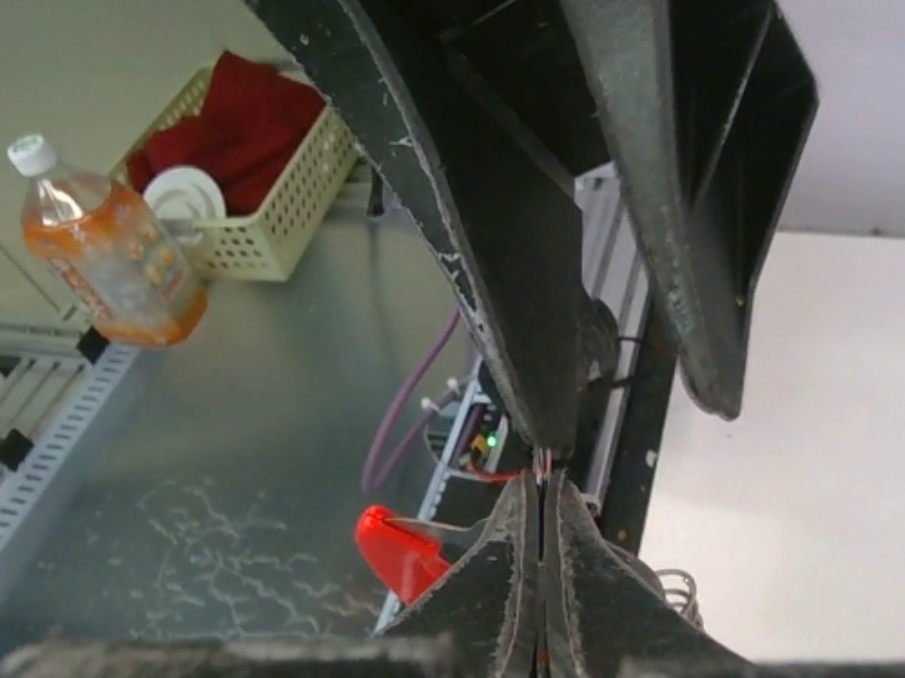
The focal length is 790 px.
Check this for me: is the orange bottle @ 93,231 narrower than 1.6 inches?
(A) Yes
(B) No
(B)
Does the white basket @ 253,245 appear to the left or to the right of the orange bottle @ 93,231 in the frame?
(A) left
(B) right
(B)
